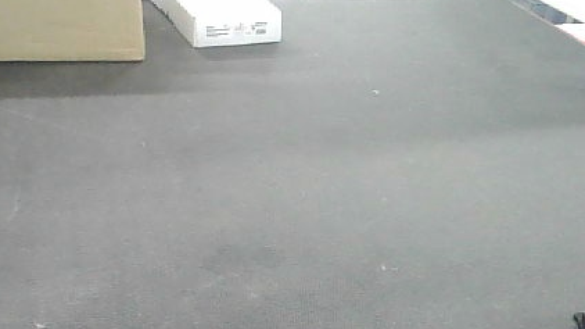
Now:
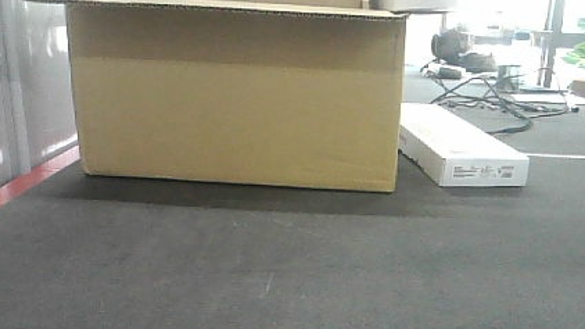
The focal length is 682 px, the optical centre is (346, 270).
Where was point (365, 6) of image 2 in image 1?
out of view
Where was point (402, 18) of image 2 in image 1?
out of view
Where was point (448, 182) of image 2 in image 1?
[202, 42]
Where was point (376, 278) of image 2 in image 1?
[132, 180]
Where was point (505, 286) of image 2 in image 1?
[260, 175]
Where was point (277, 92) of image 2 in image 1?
out of view
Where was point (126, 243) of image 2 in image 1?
out of view
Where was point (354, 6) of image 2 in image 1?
out of view
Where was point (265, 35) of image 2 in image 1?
out of view
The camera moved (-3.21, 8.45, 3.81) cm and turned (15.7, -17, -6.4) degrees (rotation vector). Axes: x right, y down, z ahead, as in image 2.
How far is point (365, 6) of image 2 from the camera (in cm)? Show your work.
Same point in image 1: out of view, so can't triangulate
Estimated depth ≈ 91.8 cm
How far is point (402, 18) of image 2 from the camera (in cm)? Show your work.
Same point in image 1: out of view, so can't triangulate
Estimated depth ≈ 85.5 cm
